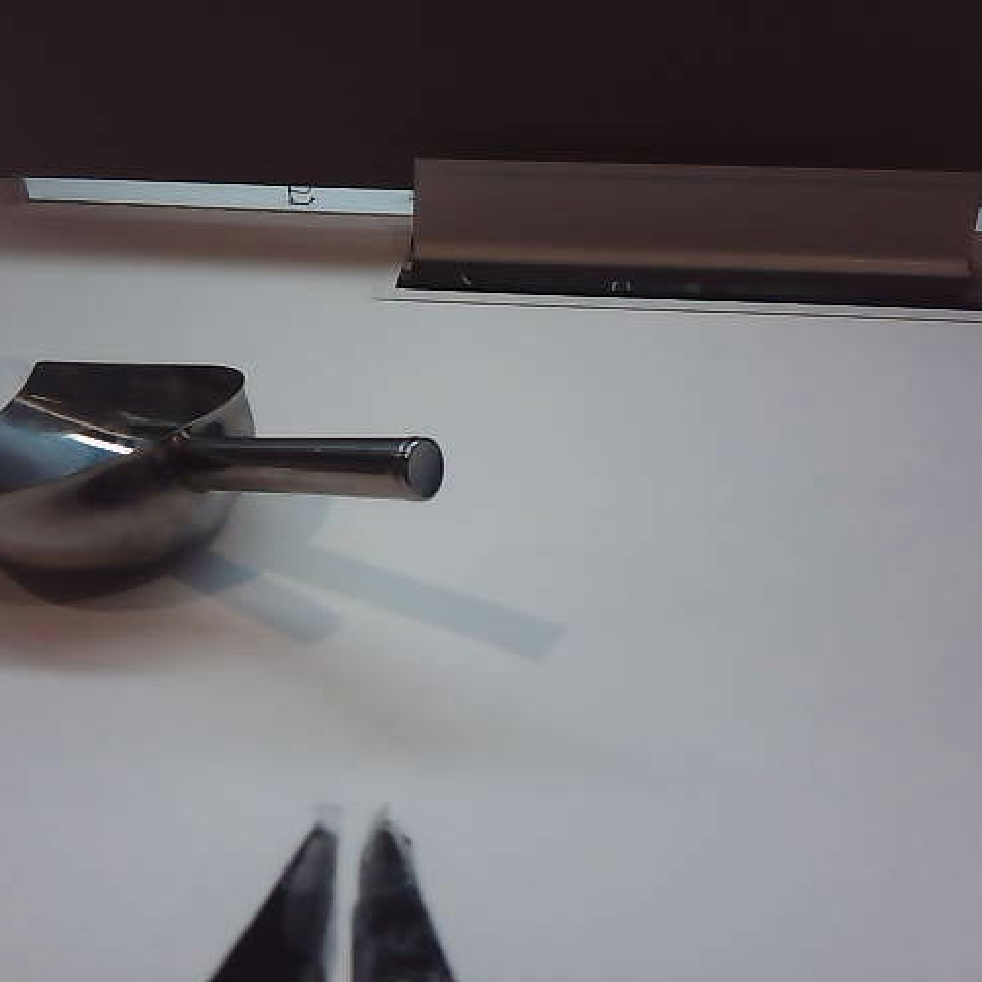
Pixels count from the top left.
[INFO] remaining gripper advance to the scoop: 197 millimeters
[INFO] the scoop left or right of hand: left
